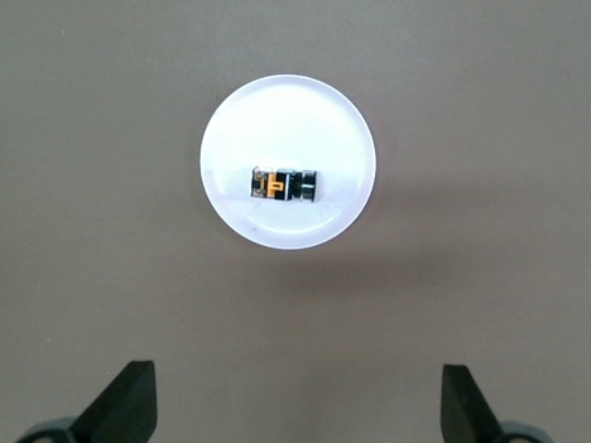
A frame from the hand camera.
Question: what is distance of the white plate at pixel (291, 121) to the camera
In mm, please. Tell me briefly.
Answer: The white plate at pixel (291, 121) has a depth from the camera of 523 millimeters.

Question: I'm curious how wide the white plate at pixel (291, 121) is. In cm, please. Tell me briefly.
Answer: The white plate at pixel (291, 121) has a width of 18.4 centimeters.

